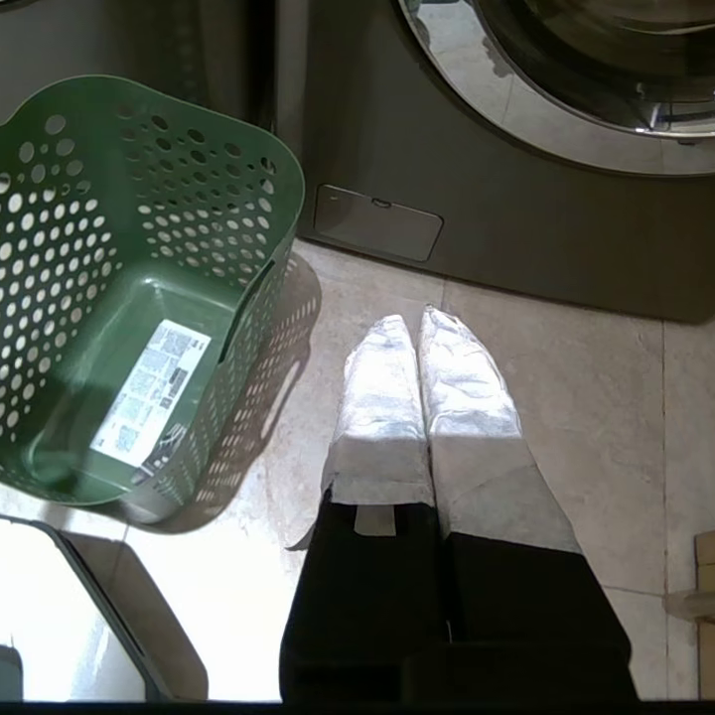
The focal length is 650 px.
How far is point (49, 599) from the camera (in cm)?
50.0
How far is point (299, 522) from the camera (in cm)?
79.3
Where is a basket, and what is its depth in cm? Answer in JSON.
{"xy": [47, 346], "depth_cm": 76.5}
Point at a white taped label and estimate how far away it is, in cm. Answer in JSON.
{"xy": [135, 420], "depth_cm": 81.3}
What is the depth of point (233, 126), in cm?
63.4
